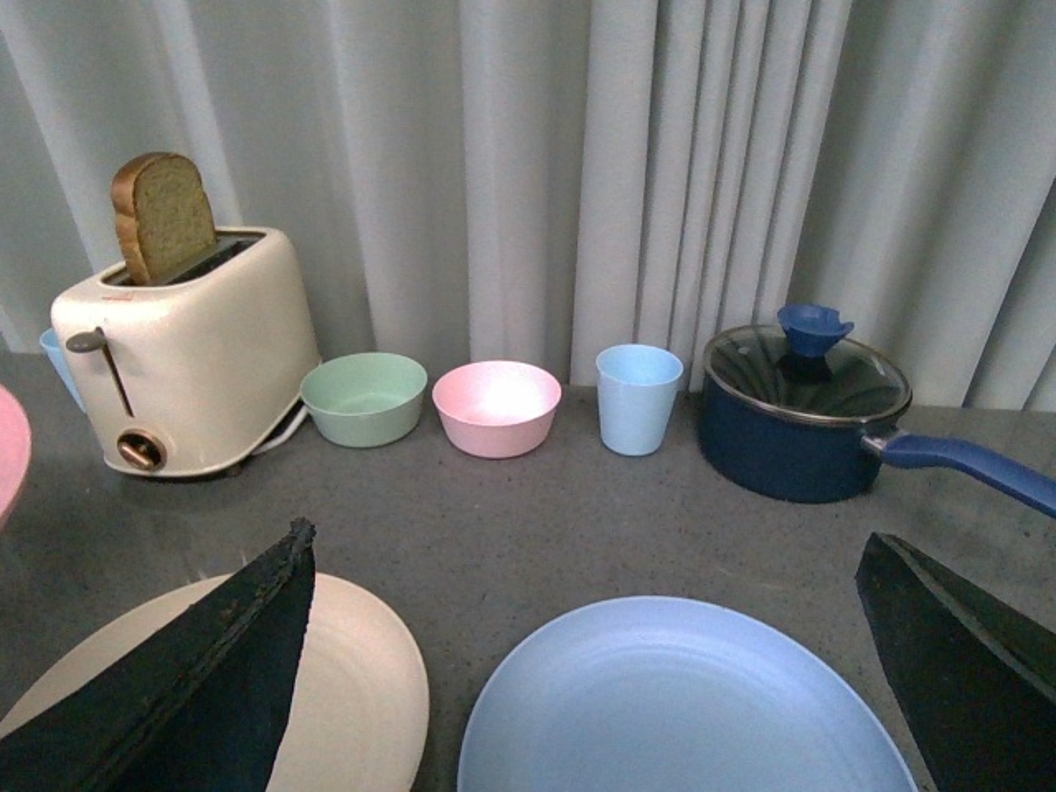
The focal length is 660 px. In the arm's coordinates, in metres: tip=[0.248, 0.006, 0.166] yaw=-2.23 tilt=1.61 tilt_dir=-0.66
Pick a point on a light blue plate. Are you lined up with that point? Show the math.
Light blue plate: pixel (639, 693)
Where the gripper would land if it went straight down: below the image
Error right in the image ≈ 0.048 m
Error up in the image ≈ 0.181 m
Image right, in the arm's axes = (cos(yaw), sin(yaw)) = (cos(-2.23), sin(-2.23)) = (-0.612, -0.790)
Image up, in the arm's axes = (-sin(yaw), cos(yaw)) = (0.790, -0.612)
Move = error right × image right + error up × image up = 0.048 × (-0.612, -0.790) + 0.181 × (0.790, -0.612) = (0.114, -0.149) m
Target = tip + move = (0.248, 0.006) + (0.114, -0.149) = (0.362, -0.143) m
Length of the move = √(0.114² + (-0.149)²) = 0.188 m
Lined up (within 0.02 m)? 0.188 ≥ 0.02, so no
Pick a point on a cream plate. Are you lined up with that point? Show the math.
Cream plate: pixel (357, 726)
Where the gripper would land if it went straight down: below the image
Error right in the image ≈ -0.111 m
Error up in the image ≈ 0.157 m
Image right, in the arm's axes = (cos(yaw), sin(yaw)) = (cos(-2.23), sin(-2.23)) = (-0.612, -0.790)
Image up, in the arm's axes = (-sin(yaw), cos(yaw)) = (0.790, -0.612)
Move = error right × image right + error up × image up = -0.111 × (-0.612, -0.790) + 0.157 × (0.790, -0.612) = (0.192, -0.008) m
Target = tip + move = (0.248, 0.006) + (0.192, -0.008) = (0.440, -0.002) m
Length of the move = √(0.192² + (-0.008)²) = 0.192 m
Lined up (within 0.02 m)? 0.192 ≥ 0.02, so no
